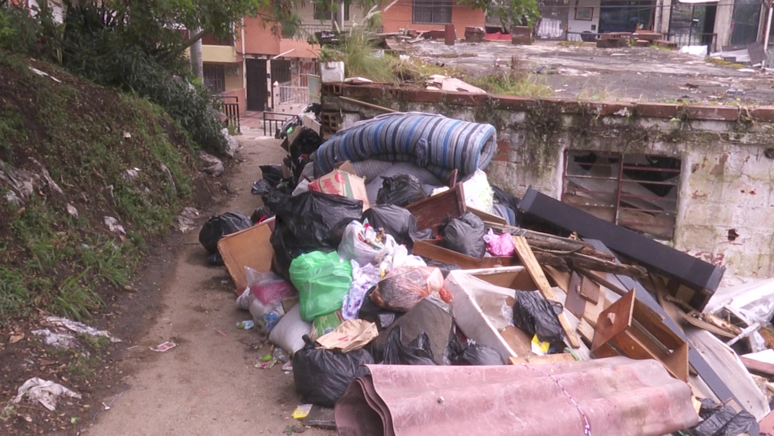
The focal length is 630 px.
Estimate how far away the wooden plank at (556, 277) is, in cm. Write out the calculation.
Endpoints: (542, 268), (570, 277)
Real span ≈ 23.1 cm
Apparent span = √((570 − 542)² + (277 − 268)²) = 29 px
Distance = focal length × real span / apparent span = 630 × 23.1 / 29 = 501.8 cm
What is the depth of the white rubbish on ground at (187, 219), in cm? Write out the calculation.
Endpoints: (185, 207), (185, 232)
Real span ≈ 30.1 cm
Apparent span = 232 − 207 = 25 px
Distance = focal length × real span / apparent span = 630 × 30.1 / 25 = 758.5 cm
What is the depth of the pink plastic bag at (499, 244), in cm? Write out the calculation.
Endpoints: (484, 242), (514, 242)
Real span ≈ 24.1 cm
Apparent span = 514 − 484 = 30 px
Distance = focal length × real span / apparent span = 630 × 24.1 / 30 = 506.1 cm
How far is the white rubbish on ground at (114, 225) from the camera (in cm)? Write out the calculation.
Endpoints: (106, 216), (122, 233)
Real span ≈ 22.9 cm
Apparent span = √((122 − 106)² + (233 − 216)²) = 23 px
Distance = focal length × real span / apparent span = 630 × 22.9 / 23 = 627.3 cm
